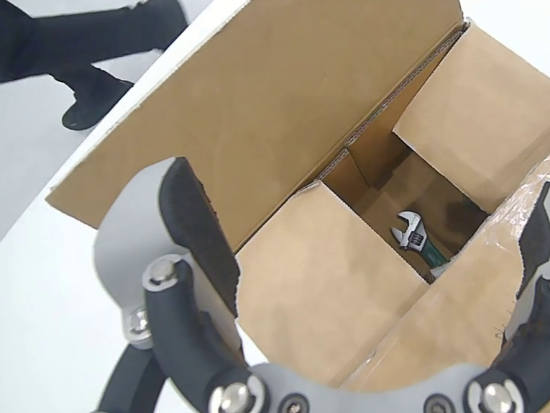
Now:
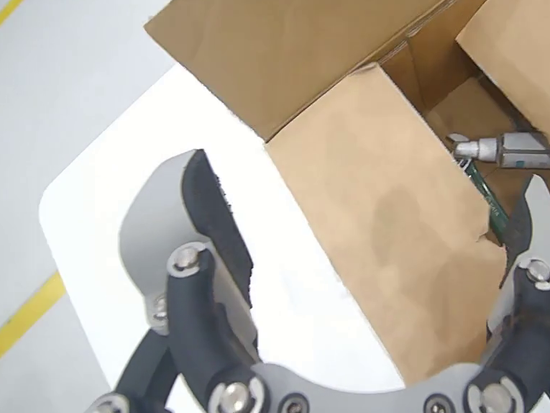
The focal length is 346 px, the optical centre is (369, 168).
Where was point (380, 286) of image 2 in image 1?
[308, 351]
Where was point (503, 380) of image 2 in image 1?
on the gripper
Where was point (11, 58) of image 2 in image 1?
out of view
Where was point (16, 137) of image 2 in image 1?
out of view
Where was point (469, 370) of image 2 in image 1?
on the gripper
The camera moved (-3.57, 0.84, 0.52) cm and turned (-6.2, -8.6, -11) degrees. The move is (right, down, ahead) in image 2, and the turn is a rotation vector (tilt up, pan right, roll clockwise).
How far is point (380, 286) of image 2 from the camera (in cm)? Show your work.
Same point in image 1: (308, 351)
Lens distortion: small
With the camera's turn undone = (308, 351) rotated by (6.2, 8.6, 11) degrees = (334, 294)
Disparity in x = 334 - 380 = -46 px
Pixels from centre = 334 - 369 = -35 px
Depth = (focal length · move right - pixels from centre · move ahead) / disparity = (346 · (-3.57) - (-35) · 0.52) / (-46) = (-1235.22 - (-18.2)) / (-46) = -1217.02 / (-46) = 26.5 cm
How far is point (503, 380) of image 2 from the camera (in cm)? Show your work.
Same point in image 1: it moves with the camera, so can't triangulate
Estimated depth ≈ 6.1 cm
